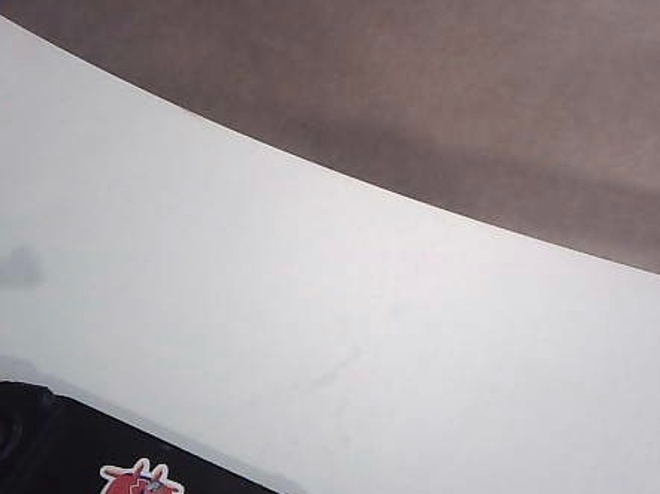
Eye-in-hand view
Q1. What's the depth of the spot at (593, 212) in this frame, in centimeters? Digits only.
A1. 129.1

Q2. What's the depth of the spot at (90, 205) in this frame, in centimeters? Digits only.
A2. 40.7

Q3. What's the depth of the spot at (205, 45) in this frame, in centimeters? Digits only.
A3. 149.8

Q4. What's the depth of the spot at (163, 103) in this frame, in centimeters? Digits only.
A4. 44.6

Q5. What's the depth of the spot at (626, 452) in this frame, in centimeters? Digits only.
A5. 33.7

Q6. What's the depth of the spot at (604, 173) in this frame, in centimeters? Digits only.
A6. 133.4

